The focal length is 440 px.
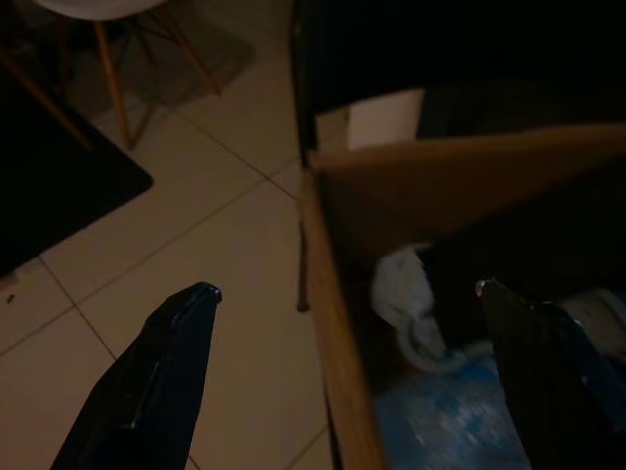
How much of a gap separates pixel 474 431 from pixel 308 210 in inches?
7.98

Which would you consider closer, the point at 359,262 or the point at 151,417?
the point at 151,417

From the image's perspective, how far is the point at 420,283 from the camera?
1.448 ft

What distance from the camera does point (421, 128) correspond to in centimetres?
78.3

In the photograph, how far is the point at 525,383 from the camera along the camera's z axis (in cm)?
8.6

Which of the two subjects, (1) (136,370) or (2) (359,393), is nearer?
(1) (136,370)

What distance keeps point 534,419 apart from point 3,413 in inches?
40.46

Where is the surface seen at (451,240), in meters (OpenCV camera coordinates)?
(0.149, 0.006, 0.474)

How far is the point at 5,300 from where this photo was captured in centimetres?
99.6

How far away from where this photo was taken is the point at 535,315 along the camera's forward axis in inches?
3.29

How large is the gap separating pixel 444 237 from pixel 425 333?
13.5 cm

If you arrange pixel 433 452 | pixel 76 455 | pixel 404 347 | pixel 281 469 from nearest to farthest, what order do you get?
pixel 76 455 → pixel 433 452 → pixel 404 347 → pixel 281 469

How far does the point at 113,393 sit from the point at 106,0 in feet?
3.877

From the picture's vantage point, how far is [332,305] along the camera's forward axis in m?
0.292

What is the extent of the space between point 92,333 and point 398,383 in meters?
0.805

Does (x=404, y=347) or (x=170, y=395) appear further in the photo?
(x=404, y=347)

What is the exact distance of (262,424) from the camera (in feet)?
2.765

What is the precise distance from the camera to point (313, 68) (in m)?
0.446

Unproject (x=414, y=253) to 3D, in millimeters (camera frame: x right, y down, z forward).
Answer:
(112, 20, 483)

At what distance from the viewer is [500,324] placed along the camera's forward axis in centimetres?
9.9

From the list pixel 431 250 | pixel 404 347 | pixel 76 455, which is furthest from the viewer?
pixel 431 250

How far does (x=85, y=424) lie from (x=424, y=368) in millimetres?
351

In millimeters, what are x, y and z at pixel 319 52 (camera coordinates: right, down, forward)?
(6, -181, 439)
